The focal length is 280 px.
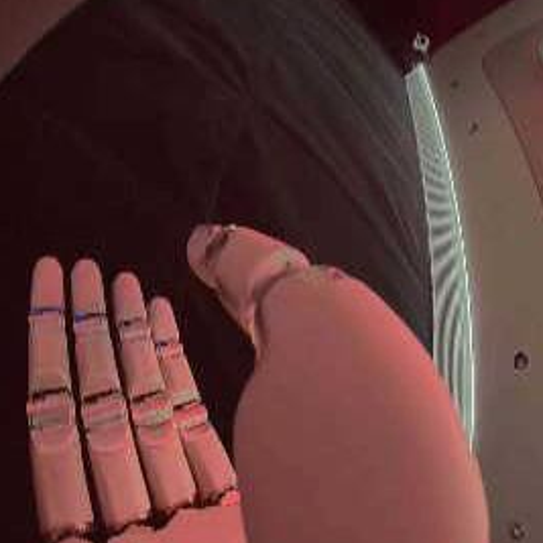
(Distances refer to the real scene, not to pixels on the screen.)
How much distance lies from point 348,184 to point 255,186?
51.4 cm

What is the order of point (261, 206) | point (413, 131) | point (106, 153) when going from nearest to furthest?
point (106, 153) < point (261, 206) < point (413, 131)

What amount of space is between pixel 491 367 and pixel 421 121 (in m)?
1.588

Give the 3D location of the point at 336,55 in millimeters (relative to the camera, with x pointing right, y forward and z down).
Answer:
(384, 1453, -1014)

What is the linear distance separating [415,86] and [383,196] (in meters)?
1.556

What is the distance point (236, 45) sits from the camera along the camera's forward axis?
97.1 centimetres

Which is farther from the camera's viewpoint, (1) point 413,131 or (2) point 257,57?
(1) point 413,131

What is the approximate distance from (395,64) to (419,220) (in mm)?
1405

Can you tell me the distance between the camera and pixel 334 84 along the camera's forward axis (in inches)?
52.75

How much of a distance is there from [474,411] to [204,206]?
5.284 feet

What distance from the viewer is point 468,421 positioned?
3.953ft

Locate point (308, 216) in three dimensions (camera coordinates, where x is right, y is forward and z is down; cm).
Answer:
(13.0, 98.3, -15.8)

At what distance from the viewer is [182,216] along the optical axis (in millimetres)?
696

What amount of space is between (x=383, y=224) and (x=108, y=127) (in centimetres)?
118.0

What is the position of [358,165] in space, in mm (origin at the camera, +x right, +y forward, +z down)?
(416, 1280, -414)

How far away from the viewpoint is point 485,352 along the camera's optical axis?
1.309m

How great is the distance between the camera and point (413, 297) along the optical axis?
1366 mm

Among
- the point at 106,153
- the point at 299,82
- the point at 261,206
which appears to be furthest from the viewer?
the point at 299,82

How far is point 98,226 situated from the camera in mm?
557

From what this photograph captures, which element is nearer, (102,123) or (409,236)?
(102,123)

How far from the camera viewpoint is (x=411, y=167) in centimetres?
174.2

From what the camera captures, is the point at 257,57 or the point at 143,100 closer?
the point at 143,100

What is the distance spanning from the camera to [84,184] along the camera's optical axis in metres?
0.554
